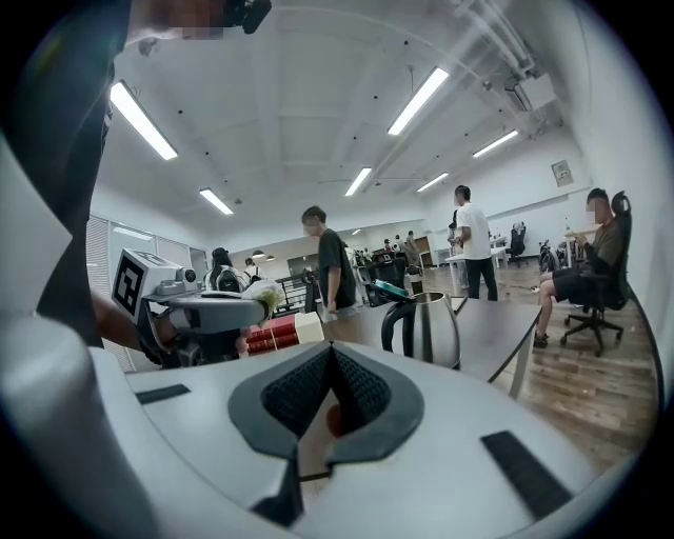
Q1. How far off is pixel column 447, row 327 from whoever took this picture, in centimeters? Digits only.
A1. 31.8

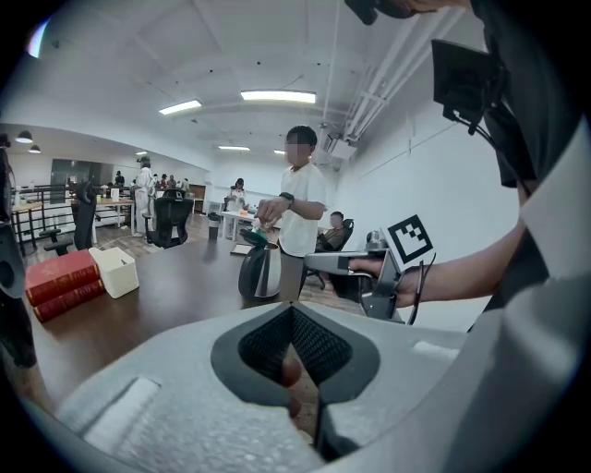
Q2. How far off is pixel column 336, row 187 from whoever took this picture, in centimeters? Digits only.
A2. 537.4

